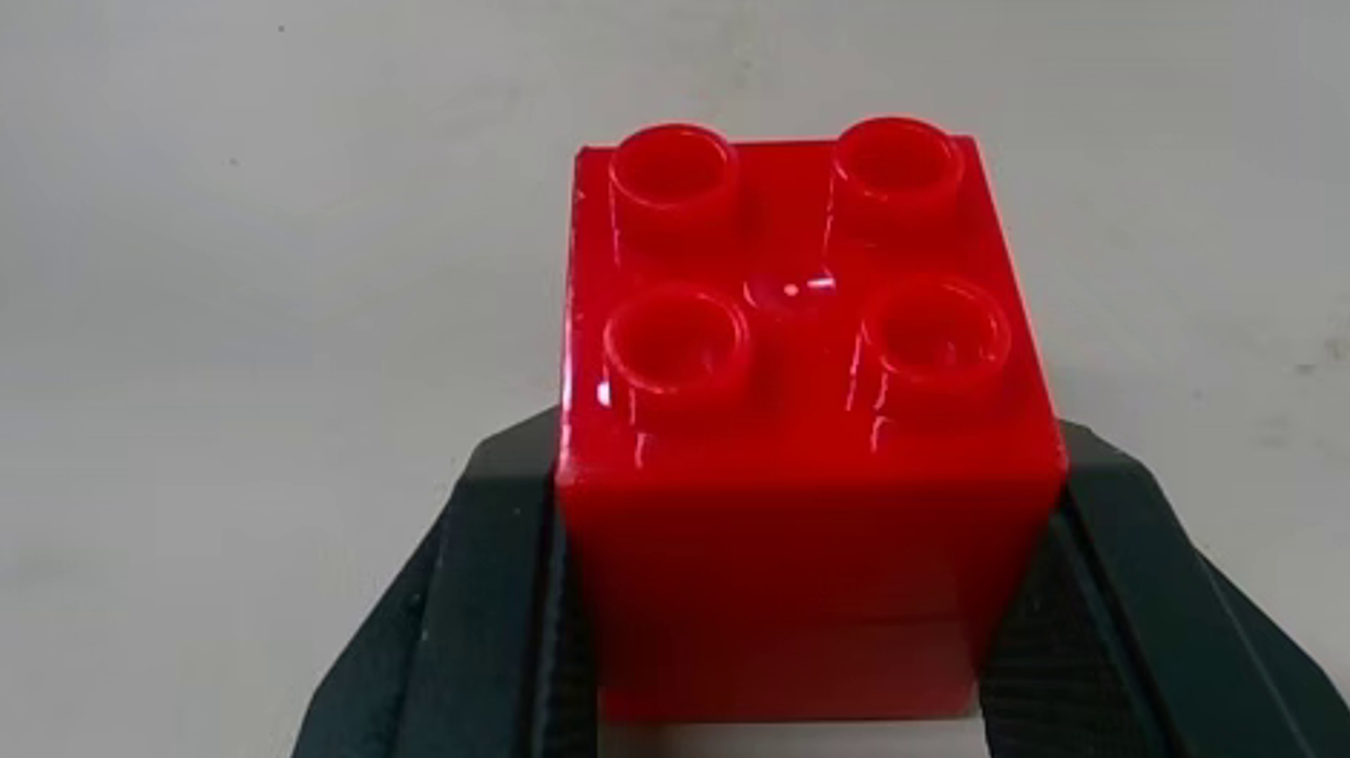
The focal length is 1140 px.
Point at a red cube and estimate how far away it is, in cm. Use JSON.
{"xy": [811, 449], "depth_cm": 7.0}
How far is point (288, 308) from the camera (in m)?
0.12
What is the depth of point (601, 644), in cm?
8.3
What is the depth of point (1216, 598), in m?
0.07
